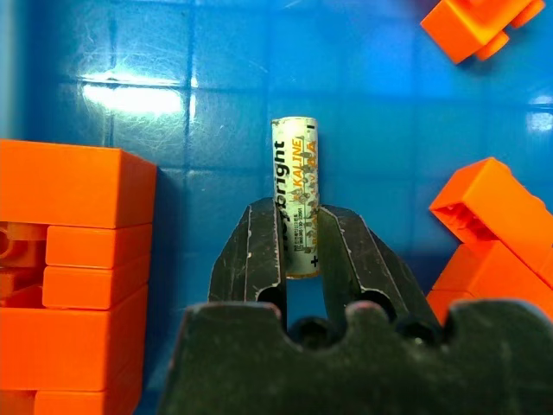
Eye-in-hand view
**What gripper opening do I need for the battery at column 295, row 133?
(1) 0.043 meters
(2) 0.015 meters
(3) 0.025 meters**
2

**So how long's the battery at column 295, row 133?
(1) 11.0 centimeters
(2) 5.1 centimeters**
2

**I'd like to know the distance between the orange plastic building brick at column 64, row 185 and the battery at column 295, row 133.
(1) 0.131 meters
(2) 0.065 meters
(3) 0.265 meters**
2

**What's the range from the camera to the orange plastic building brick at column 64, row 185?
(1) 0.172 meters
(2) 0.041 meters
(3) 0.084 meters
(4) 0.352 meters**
3

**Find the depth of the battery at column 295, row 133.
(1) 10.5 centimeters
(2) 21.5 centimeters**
1

